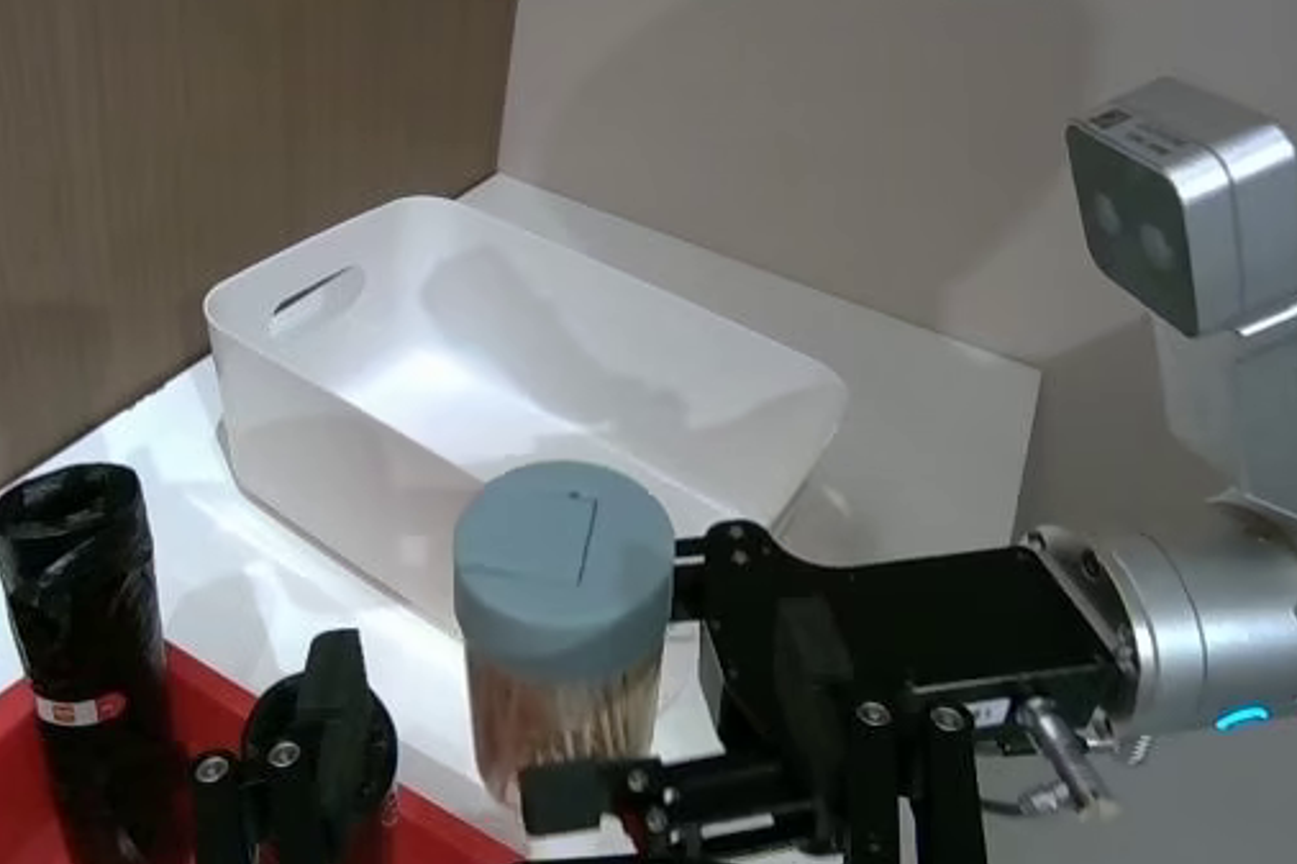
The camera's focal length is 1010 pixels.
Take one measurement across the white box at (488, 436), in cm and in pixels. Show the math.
True size: about 21.6 cm
Edges: (413, 603), (571, 252)
Size in the image = sqrt((571 - 413)^2 + (603 - 252)^2) = 385 px
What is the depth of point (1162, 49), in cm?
62.9
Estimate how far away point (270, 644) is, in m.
0.488
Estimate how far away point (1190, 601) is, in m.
0.243
